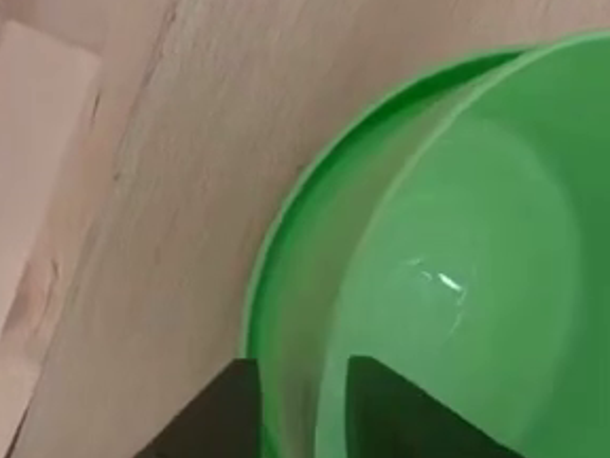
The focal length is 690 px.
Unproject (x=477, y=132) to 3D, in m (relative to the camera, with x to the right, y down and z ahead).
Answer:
(0.041, -0.023, 0.171)

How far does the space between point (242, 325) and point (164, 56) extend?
0.223ft

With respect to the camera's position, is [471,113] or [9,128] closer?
[471,113]

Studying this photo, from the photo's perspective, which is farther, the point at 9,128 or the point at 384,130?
the point at 9,128

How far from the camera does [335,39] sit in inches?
6.76

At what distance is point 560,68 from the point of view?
0.145 m

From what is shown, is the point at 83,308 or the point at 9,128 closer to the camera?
the point at 83,308

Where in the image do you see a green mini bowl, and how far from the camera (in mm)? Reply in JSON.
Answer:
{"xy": [566, 287], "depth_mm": 186}

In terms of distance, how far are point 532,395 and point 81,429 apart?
0.120m

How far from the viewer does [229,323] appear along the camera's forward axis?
0.173 m

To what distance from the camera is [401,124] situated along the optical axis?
0.533 feet

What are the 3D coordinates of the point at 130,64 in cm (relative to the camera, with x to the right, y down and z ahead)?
(-7.7, -7.1, 29.7)

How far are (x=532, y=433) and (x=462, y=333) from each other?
0.111 ft

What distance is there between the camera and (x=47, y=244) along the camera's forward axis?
29.7 cm

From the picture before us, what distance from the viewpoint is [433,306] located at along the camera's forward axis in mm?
181

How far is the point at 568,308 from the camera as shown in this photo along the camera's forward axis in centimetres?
18.7

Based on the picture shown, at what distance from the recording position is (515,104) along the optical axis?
6.38 inches

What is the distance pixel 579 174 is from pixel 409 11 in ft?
0.188
